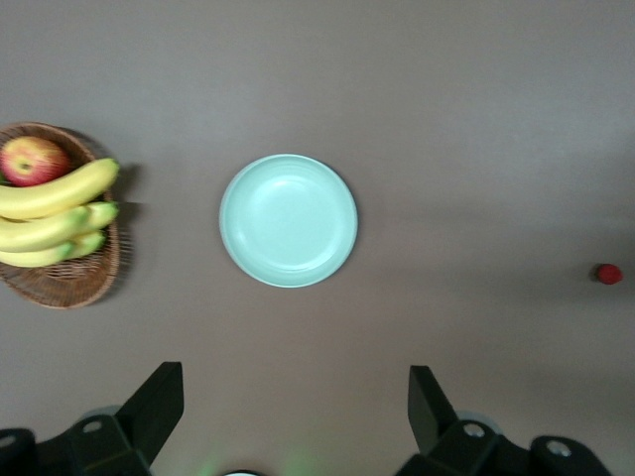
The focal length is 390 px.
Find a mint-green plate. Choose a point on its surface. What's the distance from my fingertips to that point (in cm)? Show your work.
Where the fingertips would meet: at (296, 387), depth ≈ 16.4 cm
Mint-green plate: at (288, 207), depth ≈ 57.9 cm
Ahead = object depth - fingertip depth = 57.9 - 16.4 = 41.5 cm
Right of the fingertips ≈ -3.8 cm
Down from the fingertips ≈ -11.4 cm
Straight-line distance = √(ahead² + right² + down²) = √(41.5² + (-3.8)² + (-11.4)²) = 43.2 cm
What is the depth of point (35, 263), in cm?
52.7
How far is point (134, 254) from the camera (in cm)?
60.7
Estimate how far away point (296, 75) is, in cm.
54.5
